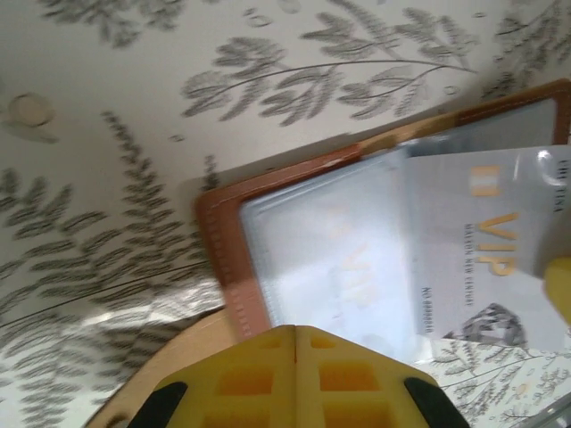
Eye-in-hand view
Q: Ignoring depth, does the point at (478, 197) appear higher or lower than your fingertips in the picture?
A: higher
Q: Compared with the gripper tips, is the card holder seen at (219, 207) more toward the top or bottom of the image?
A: top
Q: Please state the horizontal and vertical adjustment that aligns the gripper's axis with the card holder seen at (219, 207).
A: 0.02 m left / 0.03 m up
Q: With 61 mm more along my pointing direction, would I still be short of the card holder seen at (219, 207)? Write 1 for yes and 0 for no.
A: 0
